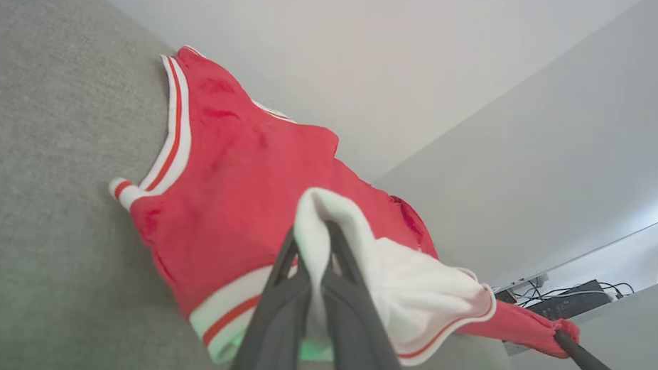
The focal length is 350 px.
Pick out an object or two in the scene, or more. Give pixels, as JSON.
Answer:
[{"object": "dark box", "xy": [575, 293]}]

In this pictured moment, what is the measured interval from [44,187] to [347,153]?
572 millimetres

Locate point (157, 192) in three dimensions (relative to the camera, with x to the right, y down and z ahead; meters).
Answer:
(-0.094, 0.004, 0.187)

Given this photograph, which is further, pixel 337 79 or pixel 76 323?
pixel 337 79

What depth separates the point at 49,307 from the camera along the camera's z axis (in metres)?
0.125

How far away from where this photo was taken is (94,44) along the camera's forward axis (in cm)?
22.2

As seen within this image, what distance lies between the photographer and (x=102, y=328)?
135 mm

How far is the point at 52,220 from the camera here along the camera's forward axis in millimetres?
141

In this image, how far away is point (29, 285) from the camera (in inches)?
4.89

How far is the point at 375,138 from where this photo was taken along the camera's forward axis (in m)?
0.676

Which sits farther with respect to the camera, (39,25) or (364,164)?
(364,164)

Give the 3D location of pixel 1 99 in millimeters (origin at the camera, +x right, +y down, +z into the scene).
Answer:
(-154, -40, 151)

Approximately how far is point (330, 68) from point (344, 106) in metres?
0.083

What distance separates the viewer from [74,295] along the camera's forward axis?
13.4 cm

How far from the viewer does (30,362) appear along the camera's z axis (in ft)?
0.371

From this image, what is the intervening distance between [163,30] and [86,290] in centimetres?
41.1

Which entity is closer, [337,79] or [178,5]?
[178,5]

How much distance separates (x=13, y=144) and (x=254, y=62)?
1.312 feet
